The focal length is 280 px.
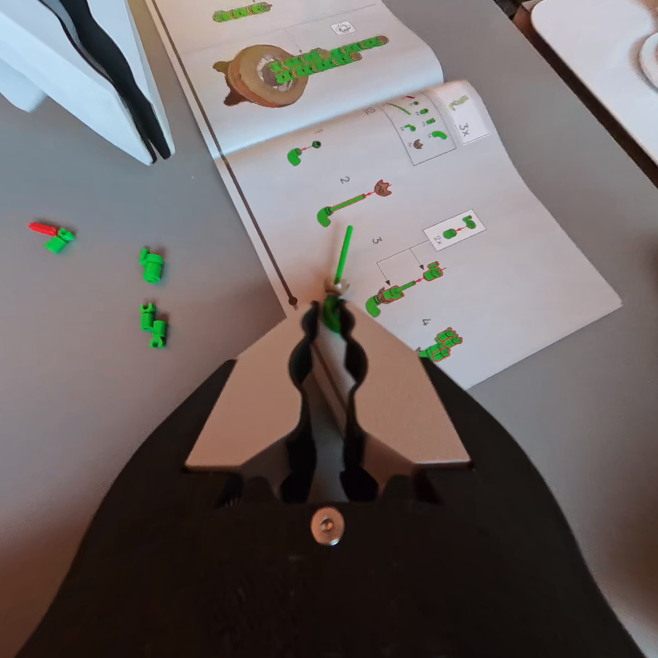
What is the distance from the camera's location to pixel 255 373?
89 mm

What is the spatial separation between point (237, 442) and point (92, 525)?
29 mm

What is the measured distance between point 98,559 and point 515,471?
0.082 m

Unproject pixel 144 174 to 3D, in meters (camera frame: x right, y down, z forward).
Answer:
(-0.116, -0.096, 0.180)

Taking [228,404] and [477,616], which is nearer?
[477,616]

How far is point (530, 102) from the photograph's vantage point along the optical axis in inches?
8.05

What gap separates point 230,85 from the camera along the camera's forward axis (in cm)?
19.9

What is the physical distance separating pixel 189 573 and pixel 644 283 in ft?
0.813

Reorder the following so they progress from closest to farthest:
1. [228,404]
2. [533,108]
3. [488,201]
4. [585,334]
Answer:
[228,404]
[585,334]
[488,201]
[533,108]

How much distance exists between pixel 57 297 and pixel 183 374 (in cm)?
8.3

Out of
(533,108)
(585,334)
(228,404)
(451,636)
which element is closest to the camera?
(451,636)

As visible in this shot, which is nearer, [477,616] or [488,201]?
[477,616]

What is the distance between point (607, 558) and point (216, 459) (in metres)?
0.177

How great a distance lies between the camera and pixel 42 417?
0.138m

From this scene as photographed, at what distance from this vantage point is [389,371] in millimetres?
89

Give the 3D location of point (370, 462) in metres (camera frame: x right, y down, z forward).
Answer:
(0.011, 0.033, 0.071)

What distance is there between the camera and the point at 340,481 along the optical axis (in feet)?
0.436

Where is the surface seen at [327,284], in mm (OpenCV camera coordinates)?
(0, -24, 156)

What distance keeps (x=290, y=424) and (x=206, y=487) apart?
2.2 centimetres

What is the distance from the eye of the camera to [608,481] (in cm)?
13.4

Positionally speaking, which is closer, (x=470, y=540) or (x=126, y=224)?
(x=470, y=540)

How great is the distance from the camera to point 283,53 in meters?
0.211

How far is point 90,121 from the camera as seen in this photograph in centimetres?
12.3
